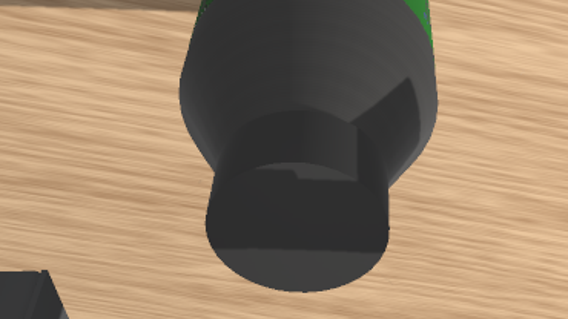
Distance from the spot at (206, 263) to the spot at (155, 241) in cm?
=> 2.0 centimetres
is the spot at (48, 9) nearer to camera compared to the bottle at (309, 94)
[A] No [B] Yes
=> A
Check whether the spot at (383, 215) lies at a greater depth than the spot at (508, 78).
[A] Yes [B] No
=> B
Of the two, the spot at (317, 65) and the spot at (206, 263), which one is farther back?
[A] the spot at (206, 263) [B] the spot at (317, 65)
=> A
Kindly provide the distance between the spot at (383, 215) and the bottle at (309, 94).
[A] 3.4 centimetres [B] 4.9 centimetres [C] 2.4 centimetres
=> C
